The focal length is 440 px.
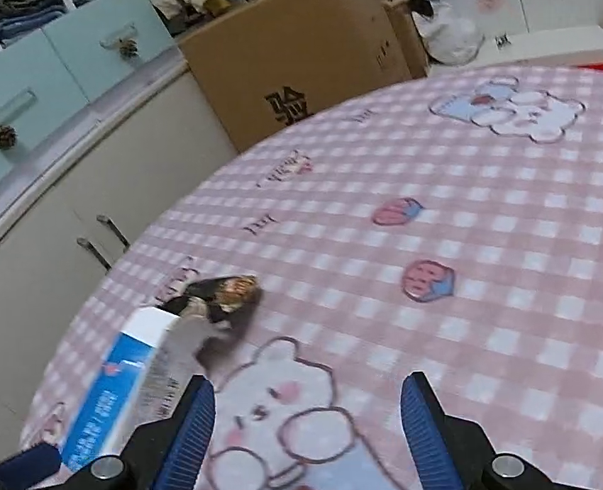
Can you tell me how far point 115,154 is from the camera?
886mm

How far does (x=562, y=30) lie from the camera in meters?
1.170

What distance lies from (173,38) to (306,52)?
48.0 centimetres

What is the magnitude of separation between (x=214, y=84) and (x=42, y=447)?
1.043 metres

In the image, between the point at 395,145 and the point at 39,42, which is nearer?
the point at 395,145

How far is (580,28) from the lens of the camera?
3.737 ft

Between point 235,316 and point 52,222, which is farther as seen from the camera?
point 52,222

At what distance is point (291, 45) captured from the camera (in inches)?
36.82

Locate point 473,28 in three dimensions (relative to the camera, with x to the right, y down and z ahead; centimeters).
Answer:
(56.8, -73.5, 125.6)

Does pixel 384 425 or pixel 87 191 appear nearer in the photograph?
pixel 384 425

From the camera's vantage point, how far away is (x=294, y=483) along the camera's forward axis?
0.159 meters

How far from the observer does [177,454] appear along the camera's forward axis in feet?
0.275

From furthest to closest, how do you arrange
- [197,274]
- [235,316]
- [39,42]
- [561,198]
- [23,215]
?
[39,42] → [23,215] → [197,274] → [235,316] → [561,198]

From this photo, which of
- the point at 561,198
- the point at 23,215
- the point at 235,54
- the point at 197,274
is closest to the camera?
the point at 561,198

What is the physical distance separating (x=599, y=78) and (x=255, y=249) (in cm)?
31.7

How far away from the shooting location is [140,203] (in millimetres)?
937

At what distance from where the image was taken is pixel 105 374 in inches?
9.31

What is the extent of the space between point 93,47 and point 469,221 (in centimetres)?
104.7

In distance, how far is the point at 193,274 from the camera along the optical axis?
0.323 metres

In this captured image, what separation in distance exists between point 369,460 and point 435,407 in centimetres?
7.2

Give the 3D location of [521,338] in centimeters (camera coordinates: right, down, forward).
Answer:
(9.2, 3.8, 16.2)

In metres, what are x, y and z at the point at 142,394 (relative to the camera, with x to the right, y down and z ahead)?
(-0.077, 0.071, 0.193)

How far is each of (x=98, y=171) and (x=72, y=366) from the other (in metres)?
0.648
